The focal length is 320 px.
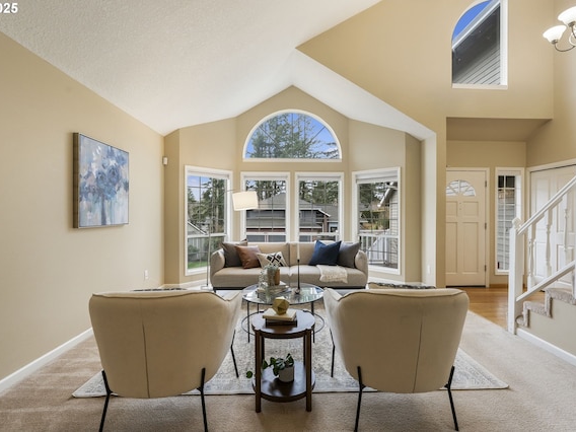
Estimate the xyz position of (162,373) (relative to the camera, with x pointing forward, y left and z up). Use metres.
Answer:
(1.74, 0.68, -0.86)

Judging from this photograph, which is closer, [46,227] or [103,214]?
[46,227]

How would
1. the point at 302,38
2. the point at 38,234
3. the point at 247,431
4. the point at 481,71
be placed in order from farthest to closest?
the point at 481,71 > the point at 302,38 > the point at 38,234 > the point at 247,431

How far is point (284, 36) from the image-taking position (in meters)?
3.75

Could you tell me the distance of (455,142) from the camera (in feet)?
16.5

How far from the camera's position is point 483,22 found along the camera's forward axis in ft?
15.7

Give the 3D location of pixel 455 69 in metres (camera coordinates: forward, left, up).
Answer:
(4.92, -2.65, 2.31)

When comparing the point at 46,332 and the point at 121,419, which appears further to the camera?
the point at 46,332

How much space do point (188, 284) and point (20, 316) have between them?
8.86 feet

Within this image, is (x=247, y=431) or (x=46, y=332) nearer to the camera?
(x=247, y=431)

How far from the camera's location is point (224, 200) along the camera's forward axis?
556 centimetres

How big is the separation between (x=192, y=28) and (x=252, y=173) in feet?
9.53

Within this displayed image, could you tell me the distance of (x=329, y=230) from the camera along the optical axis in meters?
5.69

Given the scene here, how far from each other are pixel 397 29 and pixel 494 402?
4.39m

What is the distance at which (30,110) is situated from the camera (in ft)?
8.11

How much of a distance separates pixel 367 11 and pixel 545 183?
364 cm

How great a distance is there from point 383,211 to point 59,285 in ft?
14.6

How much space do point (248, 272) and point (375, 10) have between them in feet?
12.9

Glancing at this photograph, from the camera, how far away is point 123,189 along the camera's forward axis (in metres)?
3.68

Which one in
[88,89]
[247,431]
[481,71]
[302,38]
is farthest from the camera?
[481,71]

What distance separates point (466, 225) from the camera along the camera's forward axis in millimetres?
5057

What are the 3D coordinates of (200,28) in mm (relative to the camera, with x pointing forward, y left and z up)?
(2911, 800, 1711)

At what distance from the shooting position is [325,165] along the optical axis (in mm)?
5625
